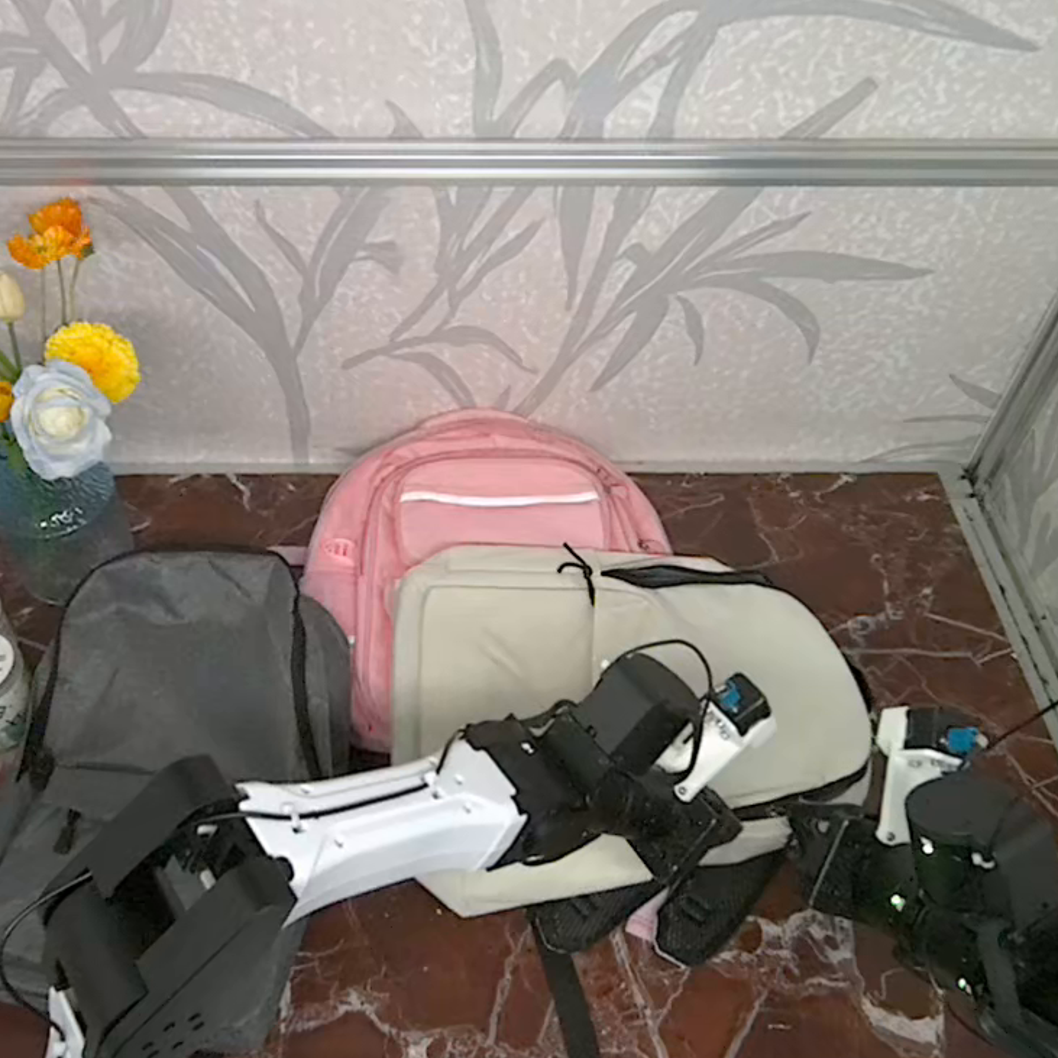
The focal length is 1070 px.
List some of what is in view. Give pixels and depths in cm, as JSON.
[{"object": "blue glass vase", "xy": [28, 504], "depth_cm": 103.5}, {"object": "artificial flower bouquet", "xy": [55, 391], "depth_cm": 82.0}]
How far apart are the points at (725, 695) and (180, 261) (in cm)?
68.7
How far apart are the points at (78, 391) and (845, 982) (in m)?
0.769
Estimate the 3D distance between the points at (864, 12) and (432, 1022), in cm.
90.1
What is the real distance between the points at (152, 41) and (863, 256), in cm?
70.3
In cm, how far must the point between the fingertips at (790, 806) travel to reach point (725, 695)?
10.7
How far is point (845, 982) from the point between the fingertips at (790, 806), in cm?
20.6
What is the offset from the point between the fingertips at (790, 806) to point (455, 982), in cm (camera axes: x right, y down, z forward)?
-24.0, 16.6, 10.1
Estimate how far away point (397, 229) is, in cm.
104.7
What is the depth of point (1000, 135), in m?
0.972
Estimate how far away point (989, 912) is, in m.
0.555
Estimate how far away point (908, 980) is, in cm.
86.6
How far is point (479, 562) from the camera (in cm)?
103.4
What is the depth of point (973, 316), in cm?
111.9
